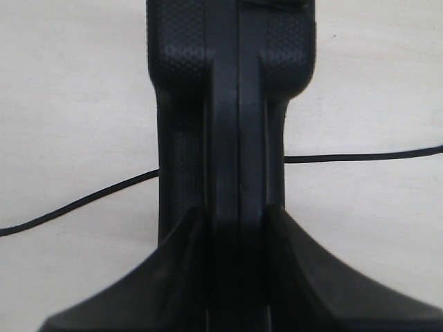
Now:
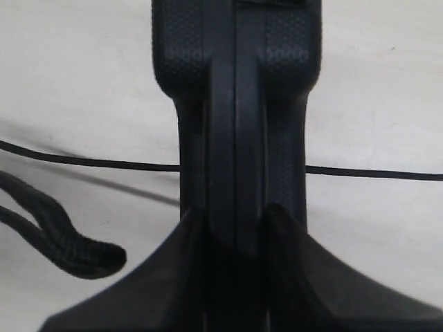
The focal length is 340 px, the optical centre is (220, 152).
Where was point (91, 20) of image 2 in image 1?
[26, 24]
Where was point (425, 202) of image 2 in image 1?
[374, 181]
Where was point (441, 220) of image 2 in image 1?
[390, 197]
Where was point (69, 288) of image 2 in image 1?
[29, 304]
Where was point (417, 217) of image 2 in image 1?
[367, 196]
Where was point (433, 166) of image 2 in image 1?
[378, 146]
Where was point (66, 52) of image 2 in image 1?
[2, 59]
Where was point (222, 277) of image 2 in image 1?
moved
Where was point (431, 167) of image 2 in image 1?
[377, 147]
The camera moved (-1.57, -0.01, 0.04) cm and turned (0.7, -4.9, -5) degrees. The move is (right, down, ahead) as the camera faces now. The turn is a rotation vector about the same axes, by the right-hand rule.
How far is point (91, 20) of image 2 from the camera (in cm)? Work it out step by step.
Same point in image 1: (26, 24)
Lens distortion: small
With the camera's turn undone = (26, 24) rotated by (-0.7, 4.9, 5) degrees = (75, 20)
Parallax in x = 75 - 91 = -16 px
Pixels from centre = 75 - 220 = -145 px
Depth = (focal length * move right - pixels from centre * move ahead) / parallax = (340 * (-1.57) - (-145) * 0.04) / (-16) = (-533.8 - (-5.8)) / (-16) = -528 / (-16) = 33.0 cm
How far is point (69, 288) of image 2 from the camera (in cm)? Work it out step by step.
Same point in image 1: (29, 304)
Lens distortion: small
With the camera's turn undone = (29, 304) rotated by (-0.7, 4.9, 5) degrees = (53, 287)
Parallax in x = 53 - 69 = -16 px
Pixels from centre = 53 - 220 = -167 px
Depth = (focal length * move right - pixels from centre * move ahead) / parallax = (340 * (-1.57) - (-167) * 0.04) / (-16) = (-533.8 - (-6.68)) / (-16) = -527.12 / (-16) = 32.9 cm
